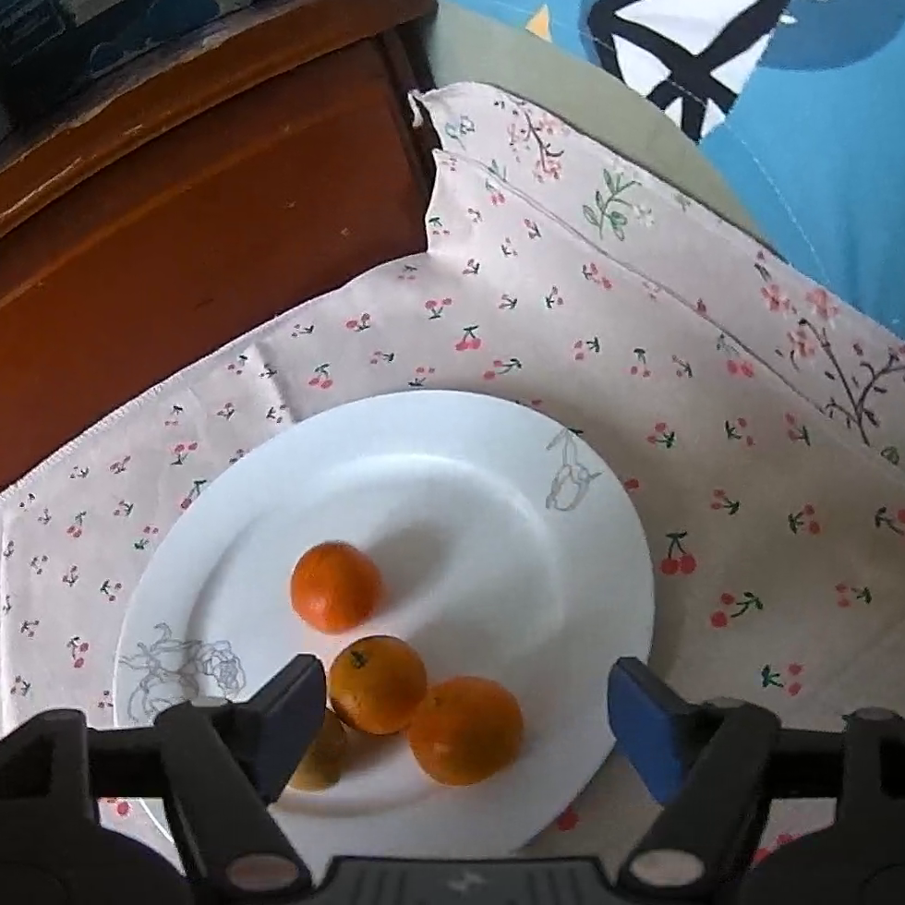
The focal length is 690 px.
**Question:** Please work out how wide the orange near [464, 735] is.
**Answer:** about 33 mm

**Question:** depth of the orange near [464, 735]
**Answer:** about 180 mm

